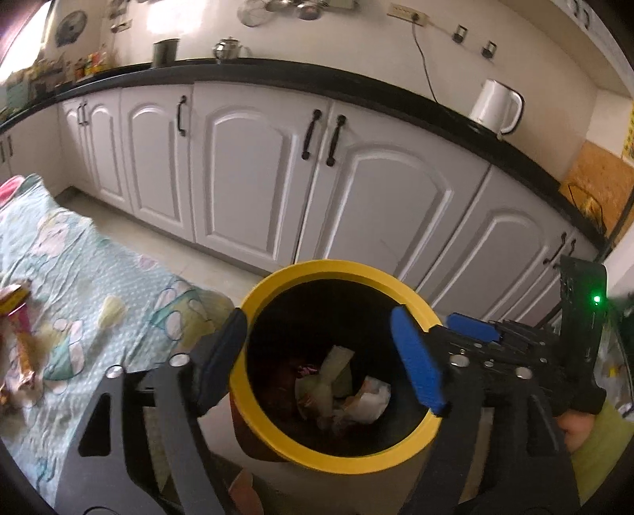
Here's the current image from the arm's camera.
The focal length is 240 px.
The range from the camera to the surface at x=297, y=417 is 36 cm.
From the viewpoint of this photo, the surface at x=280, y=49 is 81 cm away.
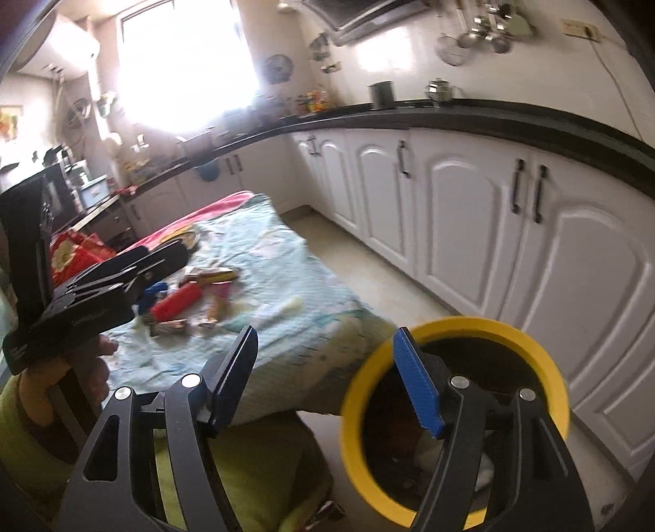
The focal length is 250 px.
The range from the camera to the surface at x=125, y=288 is 10 cm.
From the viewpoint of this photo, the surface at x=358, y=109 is 120 cm away.
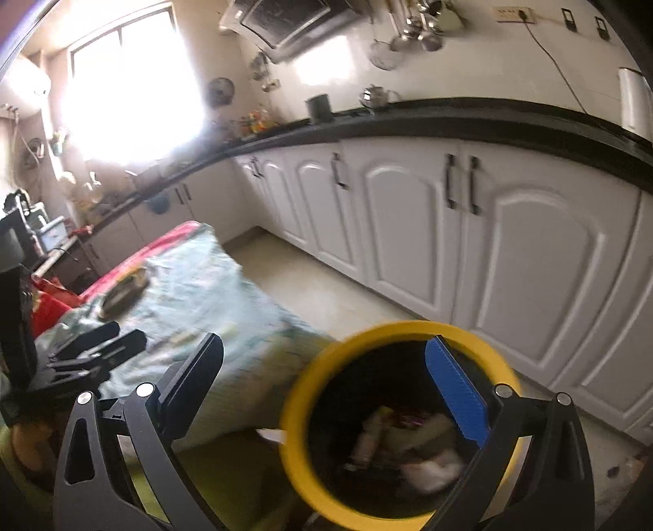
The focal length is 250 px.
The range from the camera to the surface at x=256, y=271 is 153 cm.
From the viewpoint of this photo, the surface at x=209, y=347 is 10 cm away.
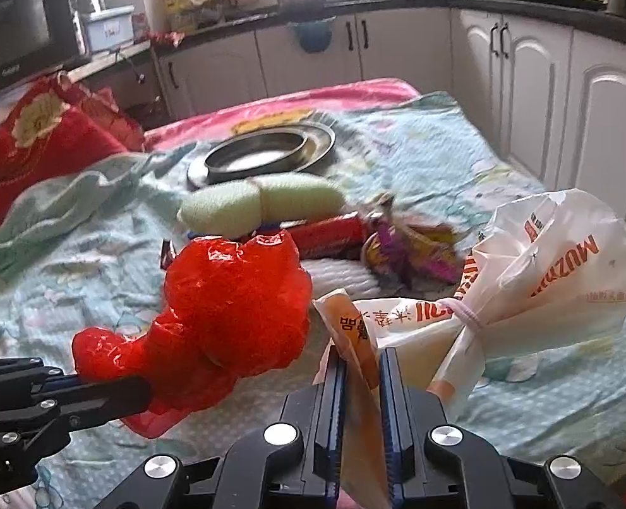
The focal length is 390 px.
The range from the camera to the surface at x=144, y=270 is 35 cm.
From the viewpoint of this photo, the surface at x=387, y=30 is 141 cm away.
